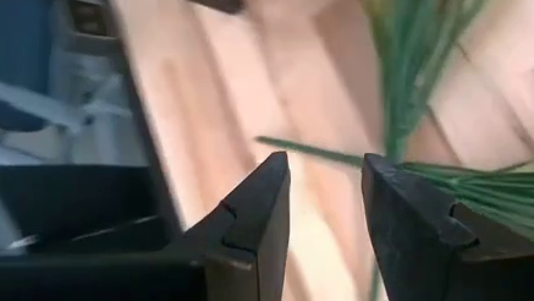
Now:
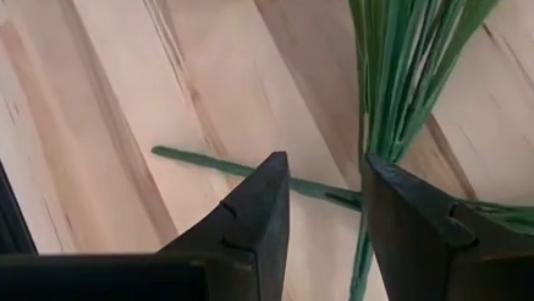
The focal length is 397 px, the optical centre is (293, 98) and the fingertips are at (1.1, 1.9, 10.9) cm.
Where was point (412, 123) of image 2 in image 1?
[415, 114]
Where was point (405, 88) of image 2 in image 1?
[408, 91]
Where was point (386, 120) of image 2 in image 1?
[397, 112]
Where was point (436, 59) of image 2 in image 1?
[429, 71]
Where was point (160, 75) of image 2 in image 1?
[263, 90]
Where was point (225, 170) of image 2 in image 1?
[301, 150]
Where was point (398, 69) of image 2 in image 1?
[403, 77]
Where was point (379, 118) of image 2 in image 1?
[393, 110]
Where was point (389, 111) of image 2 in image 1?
[399, 106]
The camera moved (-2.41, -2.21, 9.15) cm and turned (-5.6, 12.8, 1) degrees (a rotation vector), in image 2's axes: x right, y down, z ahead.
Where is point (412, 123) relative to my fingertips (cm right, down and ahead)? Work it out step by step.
In image 1: (415, 114)
Lens distortion: small
Corrected for the turn = (415, 114) rotated by (5.6, -12.8, -1) degrees = (323, 74)
Parallax in x = 323 - 412 = -89 px
Pixels from centre = 323 - 293 = 30 px
Depth = (focal length × move right - pixels from centre × move ahead) / parallax = (397 × (-2.41) - 30 × 9.15) / (-89) = (-956.77 - 274.5) / (-89) = -1231.27 / (-89) = 13.8 cm
Right of the camera = (x - centre x) × depth / focal length = (412 - 293) × 13.8 / 397 = 4.1 cm
Down from the camera = (y - centre y) × depth / focal length = (123 - 98) × 13.8 / 397 = 0.9 cm
Offset = (right, down, depth) - fingertips = (4.1, 0.9, 13.8) - (1.1, 1.9, 10.9) = (3.0, -1.0, 2.9) cm
Would closing now pinch that exact spot? no
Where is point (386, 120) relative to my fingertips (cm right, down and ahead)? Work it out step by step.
In image 1: (397, 112)
Lens distortion: small
Corrected for the turn = (397, 112) rotated by (5.6, -12.8, -1) degrees = (306, 72)
Parallax in x = 306 - 386 = -80 px
Pixels from centre = 306 - 293 = 13 px
Depth = (focal length × move right - pixels from centre × move ahead) / parallax = (397 × (-2.41) - 13 × 9.15) / (-80) = (-956.77 - 118.95) / (-80) = -1075.72 / (-80) = 13.4 cm
Right of the camera = (x - centre x) × depth / focal length = (386 - 293) × 13.4 / 397 = 3.1 cm
Down from the camera = (y - centre y) × depth / focal length = (120 - 98) × 13.4 / 397 = 0.7 cm
Offset = (right, down, depth) - fingertips = (3.1, 0.7, 13.4) - (1.1, 1.9, 10.9) = (2.0, -1.2, 2.5) cm
Would closing now pinch that exact spot? no
